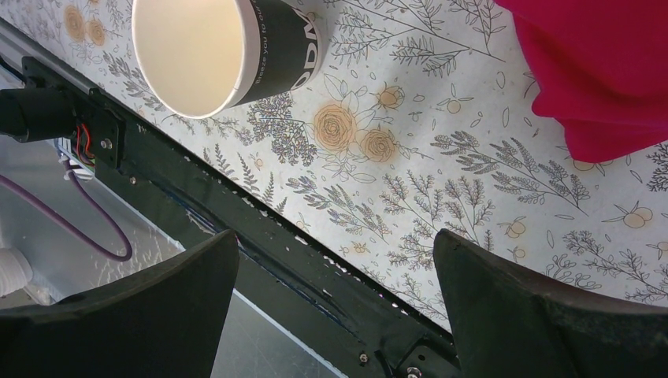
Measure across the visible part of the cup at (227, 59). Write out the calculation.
True span ≈ 12.5 cm
Opposite edges: (137, 59), (320, 59)
Span in pixels = 320 − 137 = 183 px
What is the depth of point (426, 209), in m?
0.273
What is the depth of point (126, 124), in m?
0.410
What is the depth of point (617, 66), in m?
0.172
